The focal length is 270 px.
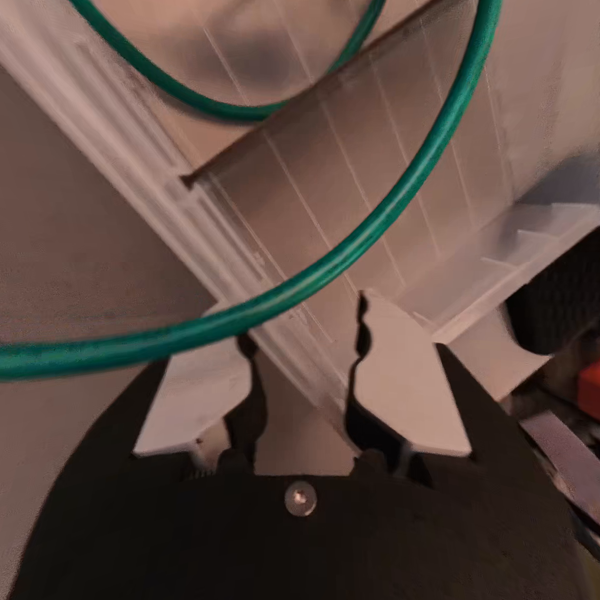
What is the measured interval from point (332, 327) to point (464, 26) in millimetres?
192

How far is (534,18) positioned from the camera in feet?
0.432

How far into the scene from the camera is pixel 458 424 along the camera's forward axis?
6.4 centimetres

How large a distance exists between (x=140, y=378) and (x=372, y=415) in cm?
6.6

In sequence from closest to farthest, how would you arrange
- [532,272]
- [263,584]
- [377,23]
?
1. [263,584]
2. [377,23]
3. [532,272]

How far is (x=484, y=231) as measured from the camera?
0.206 meters

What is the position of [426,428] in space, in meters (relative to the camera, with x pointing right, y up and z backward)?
(0.030, -0.031, -0.063)

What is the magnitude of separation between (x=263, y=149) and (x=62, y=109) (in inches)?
3.19

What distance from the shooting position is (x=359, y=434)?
0.071 metres

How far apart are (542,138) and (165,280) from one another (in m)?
0.238

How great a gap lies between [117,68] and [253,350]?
0.130 metres

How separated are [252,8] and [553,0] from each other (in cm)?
13.3

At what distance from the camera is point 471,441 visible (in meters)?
0.060

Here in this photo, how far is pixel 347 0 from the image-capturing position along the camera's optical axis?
0.137m

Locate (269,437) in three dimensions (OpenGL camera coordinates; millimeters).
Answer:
(-24, -110, -214)

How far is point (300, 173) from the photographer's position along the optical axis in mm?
157

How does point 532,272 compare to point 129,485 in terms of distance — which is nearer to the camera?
point 129,485

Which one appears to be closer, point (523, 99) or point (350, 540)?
point (350, 540)

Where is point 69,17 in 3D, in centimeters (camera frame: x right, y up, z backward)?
(-8.9, 10.9, -11.3)

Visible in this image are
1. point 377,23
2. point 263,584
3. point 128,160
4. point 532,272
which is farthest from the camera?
point 532,272

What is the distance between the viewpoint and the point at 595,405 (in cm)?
165.8

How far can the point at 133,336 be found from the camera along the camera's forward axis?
53 millimetres
